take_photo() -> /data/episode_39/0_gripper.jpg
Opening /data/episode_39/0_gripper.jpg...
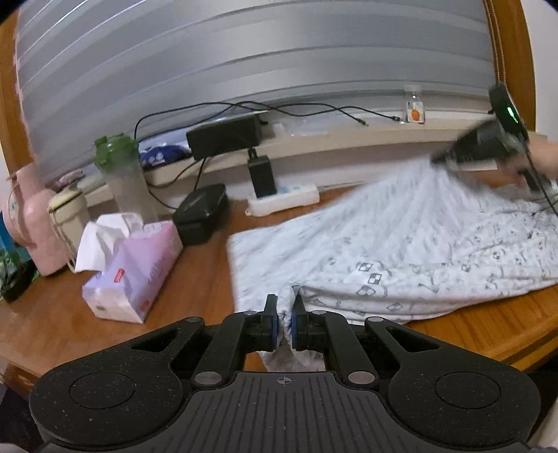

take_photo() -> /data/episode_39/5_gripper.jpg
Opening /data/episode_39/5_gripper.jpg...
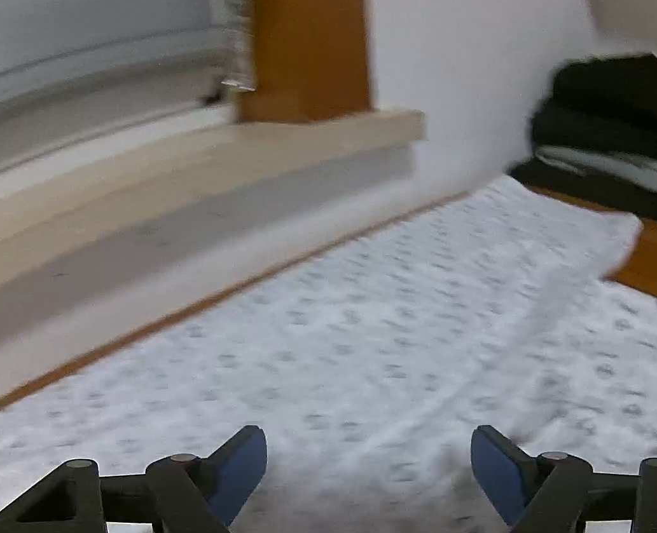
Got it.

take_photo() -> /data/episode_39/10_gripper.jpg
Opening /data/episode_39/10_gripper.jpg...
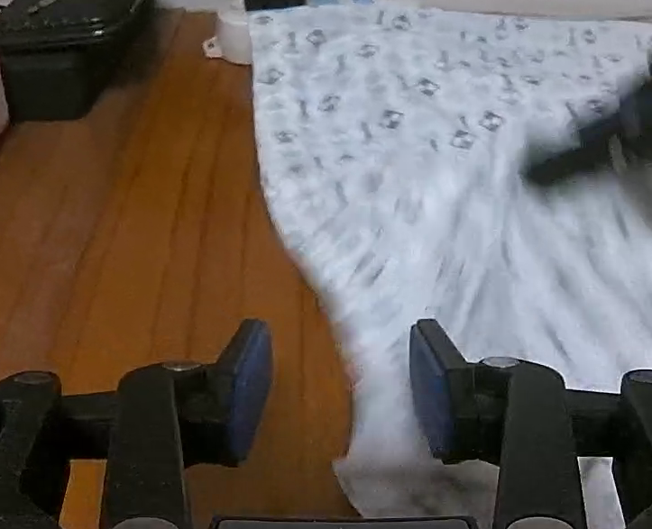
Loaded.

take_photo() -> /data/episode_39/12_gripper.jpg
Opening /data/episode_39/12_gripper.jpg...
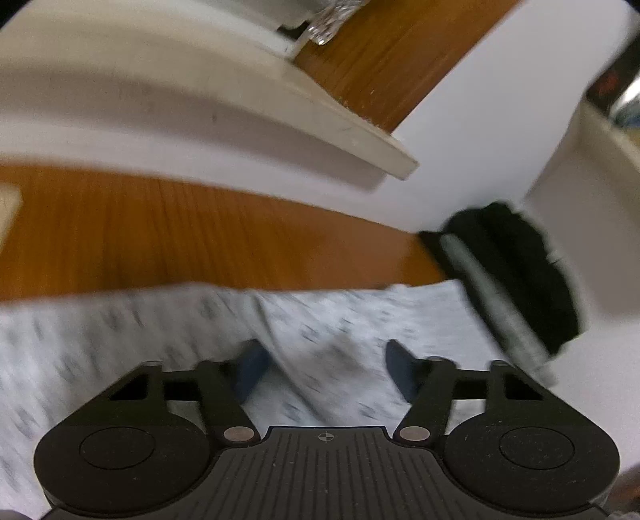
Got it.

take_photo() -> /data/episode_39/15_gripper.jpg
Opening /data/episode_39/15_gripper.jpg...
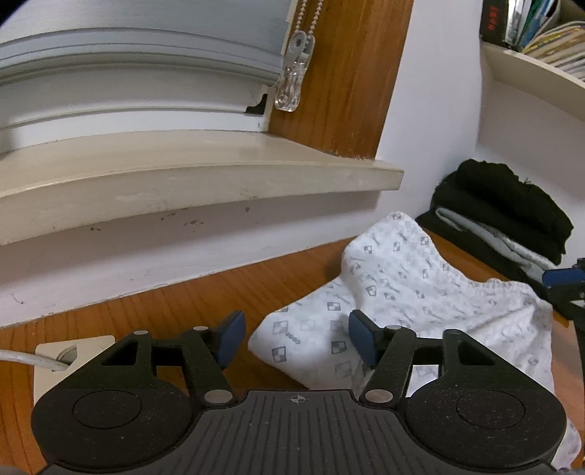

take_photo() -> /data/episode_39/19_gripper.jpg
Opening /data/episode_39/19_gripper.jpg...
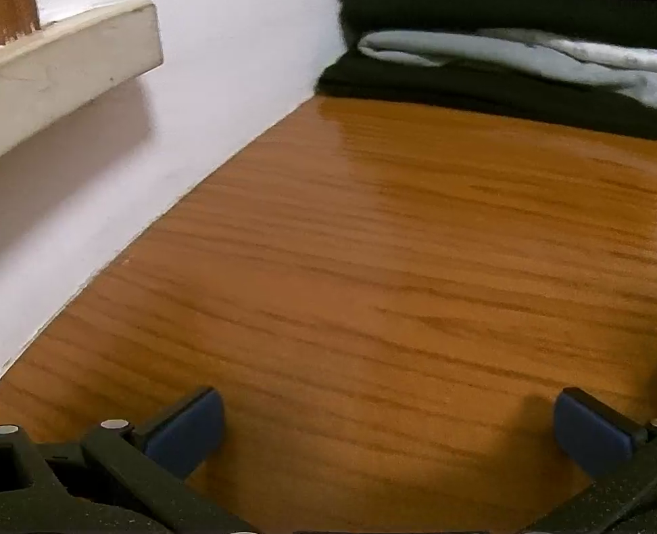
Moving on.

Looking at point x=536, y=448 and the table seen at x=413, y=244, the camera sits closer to point x=536, y=448.
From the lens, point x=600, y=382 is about 153 millimeters away.
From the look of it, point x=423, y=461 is 140 millimeters from the camera.
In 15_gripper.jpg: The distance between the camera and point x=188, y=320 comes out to 186 millimeters.
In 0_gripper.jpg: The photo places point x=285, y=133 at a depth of 485 millimeters.
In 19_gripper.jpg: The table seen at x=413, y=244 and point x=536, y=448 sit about 112 millimeters from each other.
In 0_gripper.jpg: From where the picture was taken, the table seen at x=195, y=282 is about 338 millimeters away.
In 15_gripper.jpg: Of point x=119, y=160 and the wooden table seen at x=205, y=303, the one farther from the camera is the wooden table seen at x=205, y=303.
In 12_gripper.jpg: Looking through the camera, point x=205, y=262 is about 183 millimeters away.
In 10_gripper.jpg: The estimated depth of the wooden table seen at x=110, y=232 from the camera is 279 millimeters.
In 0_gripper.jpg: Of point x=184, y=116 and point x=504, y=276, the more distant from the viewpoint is point x=184, y=116.
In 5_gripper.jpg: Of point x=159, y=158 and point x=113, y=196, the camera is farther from point x=159, y=158.
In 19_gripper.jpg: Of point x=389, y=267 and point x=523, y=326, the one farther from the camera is point x=389, y=267.
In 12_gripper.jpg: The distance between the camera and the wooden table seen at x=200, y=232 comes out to 197 millimeters.
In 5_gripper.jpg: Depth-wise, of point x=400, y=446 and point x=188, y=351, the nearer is point x=400, y=446.
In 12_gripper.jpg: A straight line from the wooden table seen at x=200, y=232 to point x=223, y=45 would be 130 millimeters long.
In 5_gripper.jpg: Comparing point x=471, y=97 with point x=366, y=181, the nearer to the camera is point x=366, y=181.
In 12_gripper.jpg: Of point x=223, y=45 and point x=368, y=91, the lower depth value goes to point x=223, y=45.
